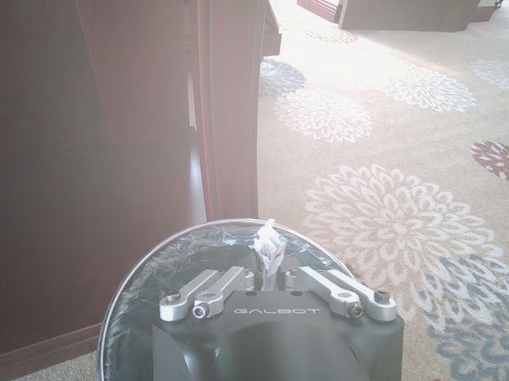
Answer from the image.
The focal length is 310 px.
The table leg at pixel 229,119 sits 14.0 in from the camera.
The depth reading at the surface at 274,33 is 42.1 in.
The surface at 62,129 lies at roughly 25.1 in from the camera.
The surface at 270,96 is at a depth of 42.6 in.
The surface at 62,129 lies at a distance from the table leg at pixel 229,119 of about 18.3 in.
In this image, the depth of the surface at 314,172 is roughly 31.6 in.
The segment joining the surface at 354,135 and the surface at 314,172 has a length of 9.6 in.
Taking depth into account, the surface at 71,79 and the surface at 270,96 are 25.6 in apart.
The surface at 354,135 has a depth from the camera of 37.2 in.
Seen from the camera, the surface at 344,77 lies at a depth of 49.2 in.
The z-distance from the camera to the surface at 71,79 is 23.2 in.
